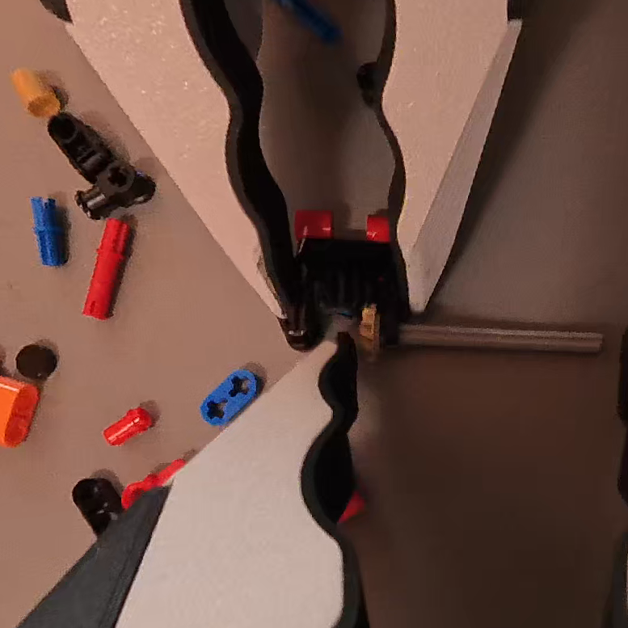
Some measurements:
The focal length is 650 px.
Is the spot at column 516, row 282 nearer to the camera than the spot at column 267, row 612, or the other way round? spot at column 267, row 612
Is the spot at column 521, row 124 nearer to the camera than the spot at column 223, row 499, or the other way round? spot at column 223, row 499
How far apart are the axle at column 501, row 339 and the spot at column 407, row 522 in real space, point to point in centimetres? 4.8
